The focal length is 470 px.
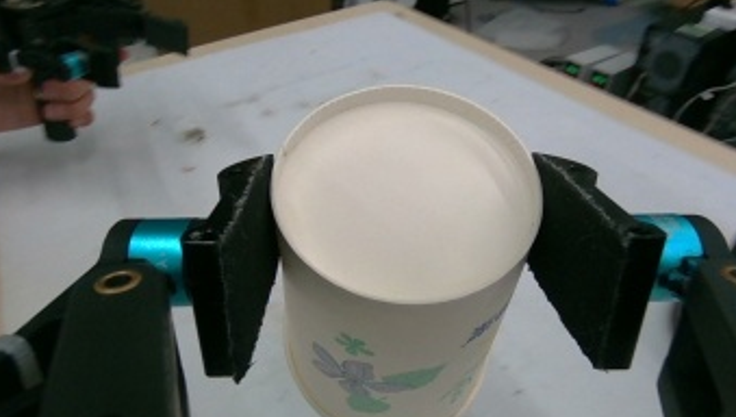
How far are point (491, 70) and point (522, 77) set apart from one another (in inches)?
1.37

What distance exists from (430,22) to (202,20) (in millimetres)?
1432

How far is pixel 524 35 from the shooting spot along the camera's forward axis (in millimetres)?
2403

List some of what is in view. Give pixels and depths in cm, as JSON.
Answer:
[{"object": "cup", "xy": [398, 259], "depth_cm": 8.9}]

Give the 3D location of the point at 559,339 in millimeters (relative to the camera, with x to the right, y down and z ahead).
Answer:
(109, 75, 267)

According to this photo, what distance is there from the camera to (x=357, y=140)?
0.350 ft

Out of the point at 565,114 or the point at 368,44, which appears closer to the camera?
the point at 565,114

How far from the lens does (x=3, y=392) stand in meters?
0.065

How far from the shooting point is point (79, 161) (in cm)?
41.7

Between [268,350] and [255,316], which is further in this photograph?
[268,350]

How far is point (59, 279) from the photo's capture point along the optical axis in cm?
31.0

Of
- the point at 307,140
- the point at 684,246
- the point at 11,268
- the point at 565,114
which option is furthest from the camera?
the point at 565,114

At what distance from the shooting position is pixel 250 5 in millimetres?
1887

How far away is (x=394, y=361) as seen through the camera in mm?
97

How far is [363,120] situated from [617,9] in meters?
3.096

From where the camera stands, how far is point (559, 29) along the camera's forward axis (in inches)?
96.74

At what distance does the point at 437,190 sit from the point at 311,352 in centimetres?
5.0

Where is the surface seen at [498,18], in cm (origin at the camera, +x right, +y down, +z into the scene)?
(71.5, -104.1, 260.5)
